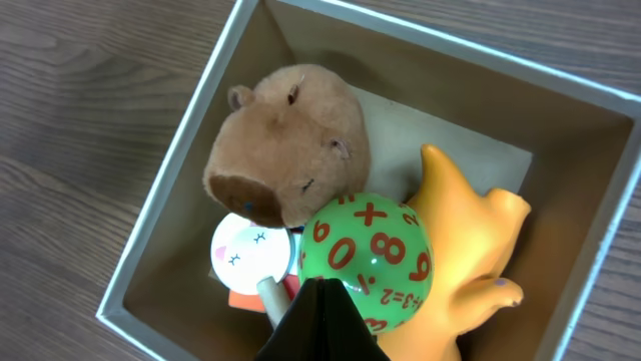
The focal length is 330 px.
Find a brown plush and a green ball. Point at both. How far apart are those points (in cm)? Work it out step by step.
Brown plush: at (287, 161), depth ~ 14.3 cm
Green ball: at (366, 247), depth ~ 13.0 cm
Gap across the image ~ 4.7 cm
Depth gap = 14.3 - 13.0 = 1.3 cm
Distance = sqrt(gap across the image**2 + depth gap**2) = sqrt(4.7**2 + 1.3**2) = 4.9 cm
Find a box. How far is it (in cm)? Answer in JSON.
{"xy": [535, 128], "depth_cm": 18.2}
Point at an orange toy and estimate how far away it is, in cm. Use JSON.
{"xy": [473, 224], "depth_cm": 16.7}
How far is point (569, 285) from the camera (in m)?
0.128
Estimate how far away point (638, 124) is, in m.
0.124
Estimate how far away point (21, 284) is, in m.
0.289
